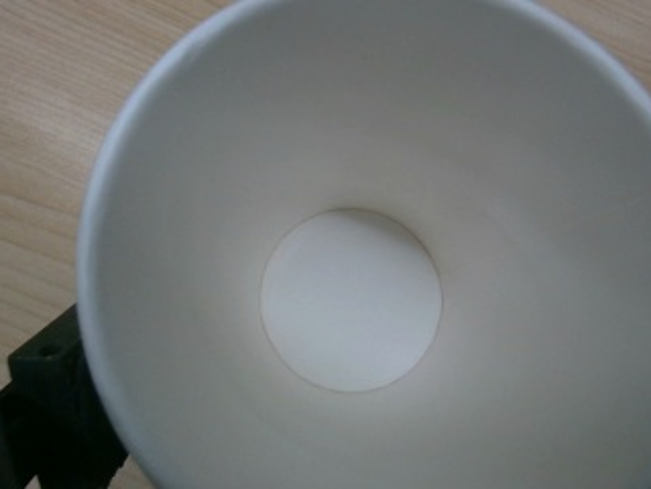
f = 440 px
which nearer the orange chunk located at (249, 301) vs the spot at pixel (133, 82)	Orange chunk not found.
lens-to-spot at pixel (108, 119) distance	6 inches.
viewer distance to the single white paper cup located at (393, 253)	6 inches.
the spot at pixel (84, 139) distance from lens	6 inches.
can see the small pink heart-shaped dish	Nope.
